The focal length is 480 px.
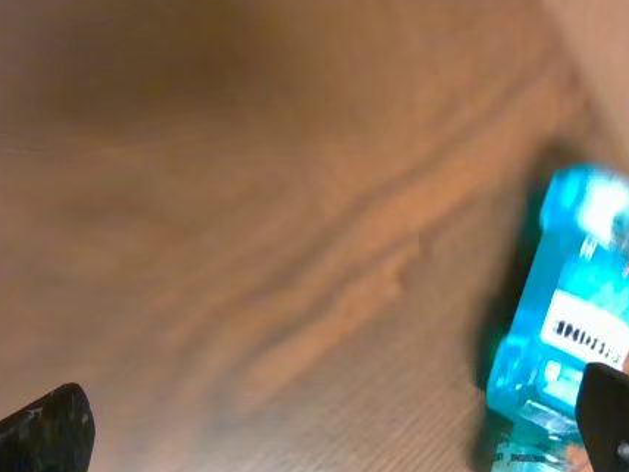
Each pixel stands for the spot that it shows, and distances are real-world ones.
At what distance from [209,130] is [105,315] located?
91 millimetres

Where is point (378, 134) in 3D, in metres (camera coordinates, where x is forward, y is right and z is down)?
(0.247, 0.033, -0.052)

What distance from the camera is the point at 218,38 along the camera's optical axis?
0.728ft

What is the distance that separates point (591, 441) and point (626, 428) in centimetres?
1.1

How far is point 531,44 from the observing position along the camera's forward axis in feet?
0.95

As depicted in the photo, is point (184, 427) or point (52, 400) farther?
point (184, 427)

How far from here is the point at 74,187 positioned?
0.20 meters

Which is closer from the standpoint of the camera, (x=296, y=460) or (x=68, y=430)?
(x=68, y=430)

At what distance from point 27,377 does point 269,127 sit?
0.15m

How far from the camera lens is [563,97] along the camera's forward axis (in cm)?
29.6

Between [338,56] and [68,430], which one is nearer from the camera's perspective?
[68,430]

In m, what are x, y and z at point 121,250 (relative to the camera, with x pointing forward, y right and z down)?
(0.200, -0.081, 0.006)

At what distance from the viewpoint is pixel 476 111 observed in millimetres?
271

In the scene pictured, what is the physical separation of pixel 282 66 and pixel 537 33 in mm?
170

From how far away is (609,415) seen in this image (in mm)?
79

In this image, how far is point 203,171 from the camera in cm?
21.4

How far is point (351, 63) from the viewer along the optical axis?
0.24 meters
